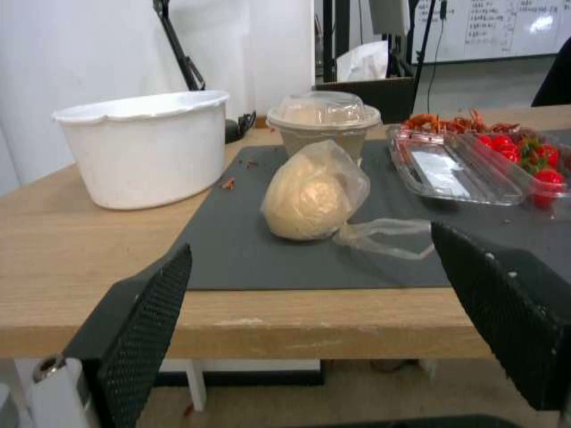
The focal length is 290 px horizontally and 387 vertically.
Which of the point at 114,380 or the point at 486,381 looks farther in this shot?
the point at 486,381

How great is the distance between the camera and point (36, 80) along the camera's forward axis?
80.5cm

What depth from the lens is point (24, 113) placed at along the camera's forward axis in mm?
834

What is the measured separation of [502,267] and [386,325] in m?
0.114

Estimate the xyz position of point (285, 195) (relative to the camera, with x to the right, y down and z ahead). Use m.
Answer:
(0.001, -0.013, 0.256)

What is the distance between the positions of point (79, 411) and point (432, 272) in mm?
221

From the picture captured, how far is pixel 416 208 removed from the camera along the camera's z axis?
0.301 metres

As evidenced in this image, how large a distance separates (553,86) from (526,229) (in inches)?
73.17

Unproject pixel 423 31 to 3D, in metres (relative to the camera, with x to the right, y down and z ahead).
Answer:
(1.122, -1.118, 2.320)

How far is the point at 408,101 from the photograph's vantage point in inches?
26.48

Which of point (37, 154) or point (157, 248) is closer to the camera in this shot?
point (157, 248)

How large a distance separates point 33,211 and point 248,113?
1.666 ft

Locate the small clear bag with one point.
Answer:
[315, 196]

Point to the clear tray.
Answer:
[452, 173]

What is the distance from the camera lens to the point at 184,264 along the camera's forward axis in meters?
0.112

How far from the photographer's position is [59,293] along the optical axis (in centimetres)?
24.8

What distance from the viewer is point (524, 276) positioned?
75 mm

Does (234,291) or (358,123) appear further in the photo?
(358,123)

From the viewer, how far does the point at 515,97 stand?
2.597 metres
